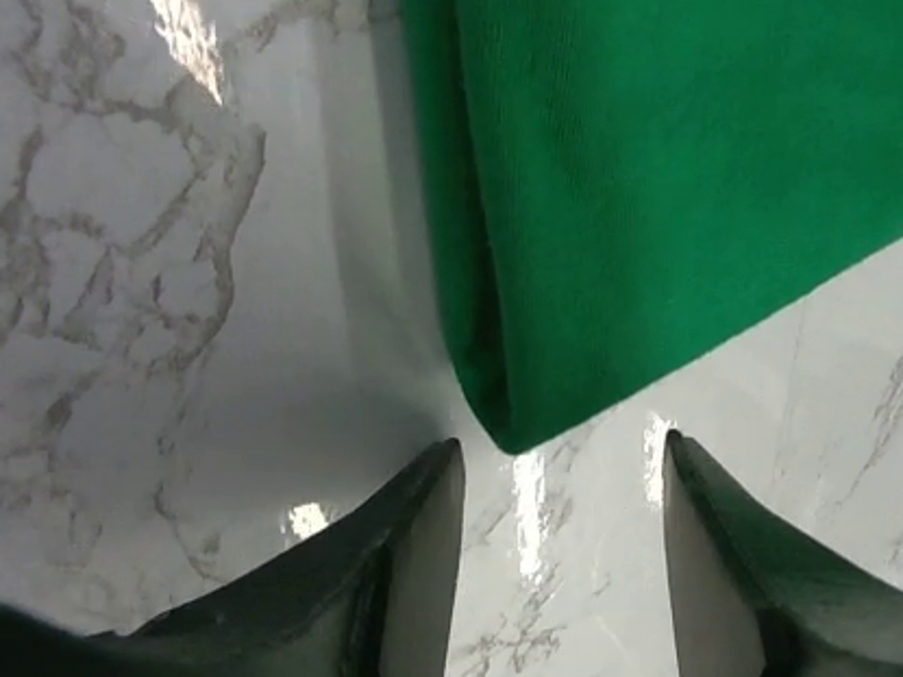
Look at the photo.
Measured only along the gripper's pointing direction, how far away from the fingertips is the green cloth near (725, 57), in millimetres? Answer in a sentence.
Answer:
Moving straight along its axis, the tool tip reaches the level of the green cloth near (725, 57) after 41 mm.
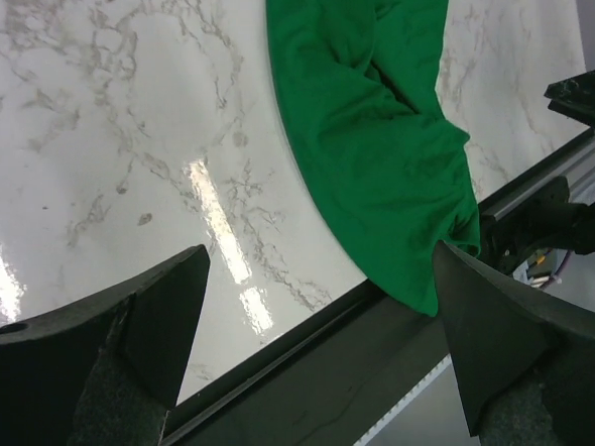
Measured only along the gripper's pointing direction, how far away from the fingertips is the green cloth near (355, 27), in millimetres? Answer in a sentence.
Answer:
Moving straight along its axis, the tool tip reaches the level of the green cloth near (355, 27) after 268 mm.
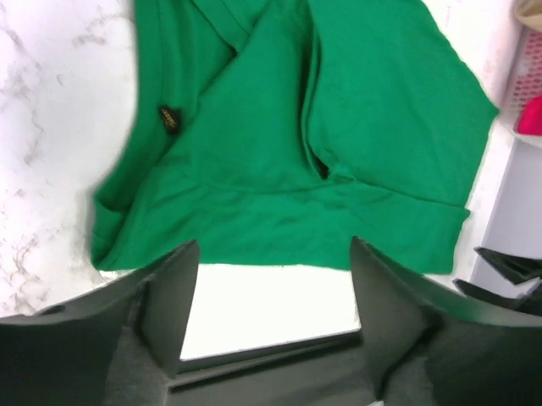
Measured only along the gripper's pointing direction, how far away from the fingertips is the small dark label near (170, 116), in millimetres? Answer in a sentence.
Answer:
Moving straight along its axis, the tool tip reaches the level of the small dark label near (170, 116) after 104 mm.
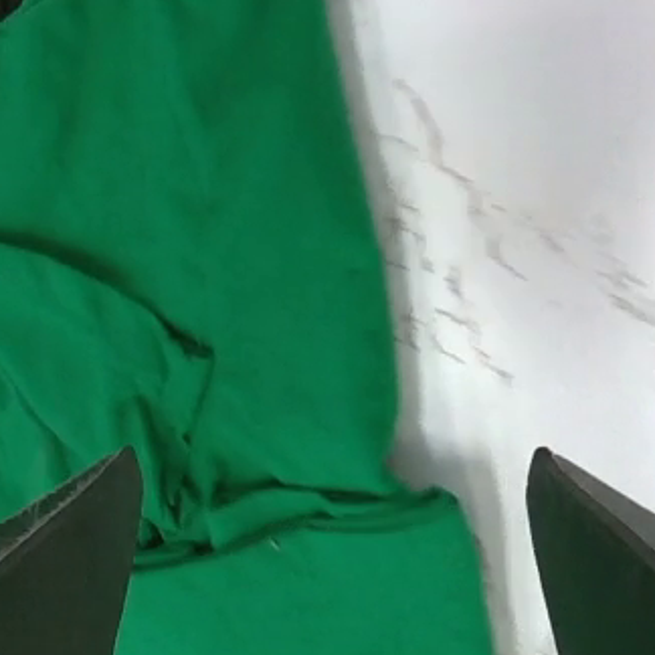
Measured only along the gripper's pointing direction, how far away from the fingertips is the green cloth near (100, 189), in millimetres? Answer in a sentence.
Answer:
Moving straight along its axis, the tool tip reaches the level of the green cloth near (100, 189) after 138 mm.
